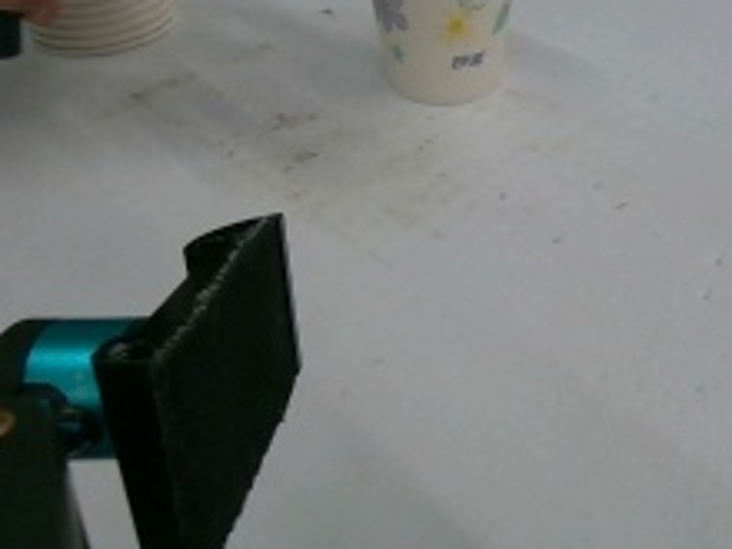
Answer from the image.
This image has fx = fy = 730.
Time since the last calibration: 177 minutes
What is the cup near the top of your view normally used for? It is normally used for holding drinks.
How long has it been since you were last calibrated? It has been 177 minutes since my last calibration.
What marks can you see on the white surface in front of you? The white surface has dark smudges and small specks on it.
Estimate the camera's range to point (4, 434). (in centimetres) 7.3
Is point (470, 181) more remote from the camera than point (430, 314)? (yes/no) yes
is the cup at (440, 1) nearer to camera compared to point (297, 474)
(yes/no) no
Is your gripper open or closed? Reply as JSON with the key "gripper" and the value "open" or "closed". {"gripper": "open"}
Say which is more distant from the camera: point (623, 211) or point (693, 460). point (623, 211)
